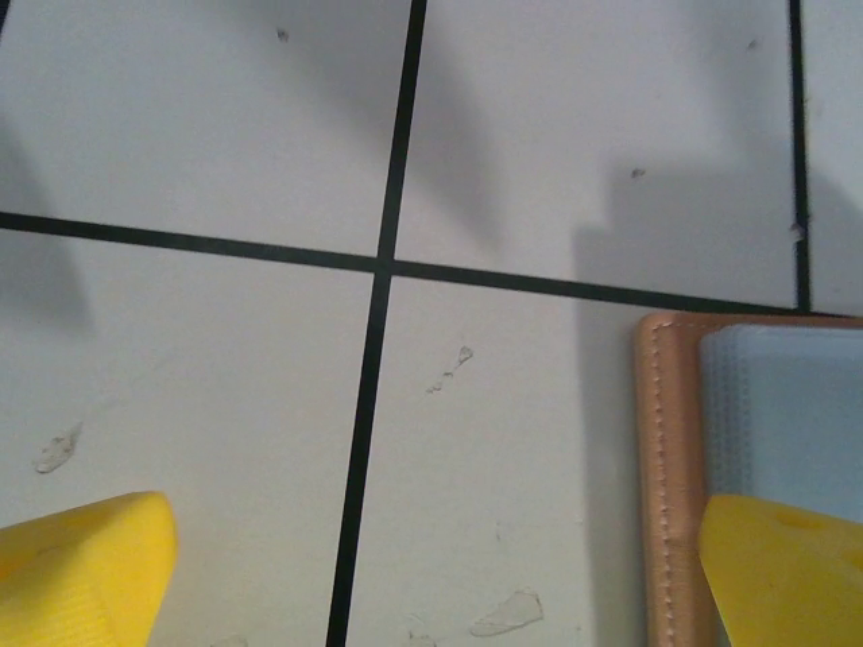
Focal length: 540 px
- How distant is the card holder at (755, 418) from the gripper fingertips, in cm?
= 6.9
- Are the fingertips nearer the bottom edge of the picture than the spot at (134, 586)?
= no
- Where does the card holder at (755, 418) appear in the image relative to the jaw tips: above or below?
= above
